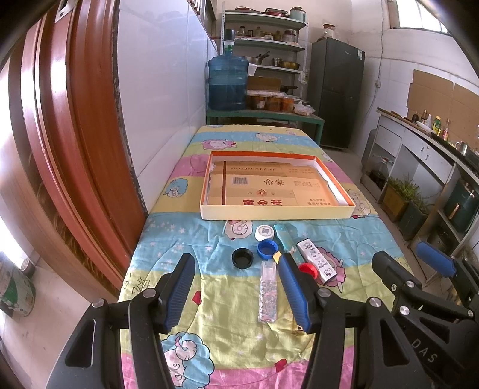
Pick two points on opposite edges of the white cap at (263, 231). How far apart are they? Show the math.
True size ≈ 3.2 cm
Edges: (254, 234), (273, 230)
Apparent size = sqrt((273 - 254)^2 + (234 - 230)^2) = 19 px
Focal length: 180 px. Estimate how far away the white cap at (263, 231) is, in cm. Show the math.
Distance = focal length * true size / apparent size = 180 * 3.2 / 19 = 30.3 cm
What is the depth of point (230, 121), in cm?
175.0
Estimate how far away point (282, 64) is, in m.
1.65
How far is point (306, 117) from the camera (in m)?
1.07
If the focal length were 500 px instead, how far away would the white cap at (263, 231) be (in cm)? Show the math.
Distance = focal length * true size / apparent size = 500 * 3.2 / 19 = 84.2 cm
